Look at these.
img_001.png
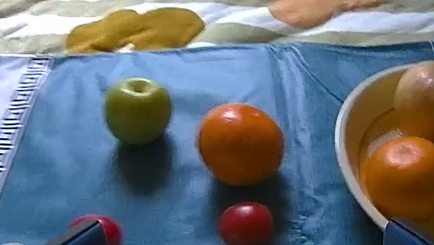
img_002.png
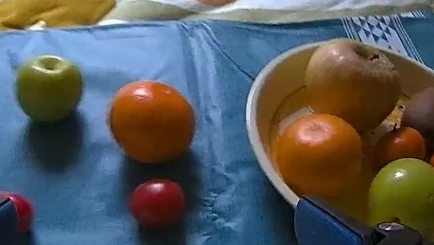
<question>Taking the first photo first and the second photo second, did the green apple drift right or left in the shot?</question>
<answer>left</answer>
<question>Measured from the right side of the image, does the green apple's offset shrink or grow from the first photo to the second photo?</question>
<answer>grow</answer>
